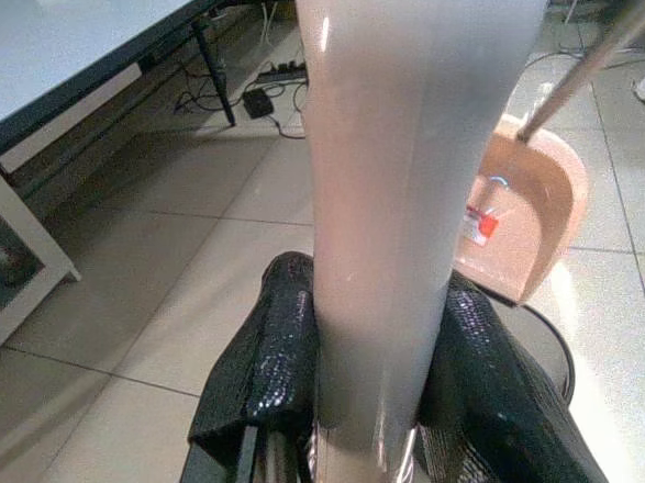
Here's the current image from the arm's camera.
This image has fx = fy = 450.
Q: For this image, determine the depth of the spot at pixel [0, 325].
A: 1.021 m
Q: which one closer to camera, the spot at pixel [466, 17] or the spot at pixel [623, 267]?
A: the spot at pixel [466, 17]
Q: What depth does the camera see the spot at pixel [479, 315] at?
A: 0.071 m
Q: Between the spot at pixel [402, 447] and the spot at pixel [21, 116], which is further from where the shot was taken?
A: the spot at pixel [21, 116]
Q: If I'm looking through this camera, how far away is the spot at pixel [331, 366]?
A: 0.071 m
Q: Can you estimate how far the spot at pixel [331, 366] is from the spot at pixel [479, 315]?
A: 0.025 m
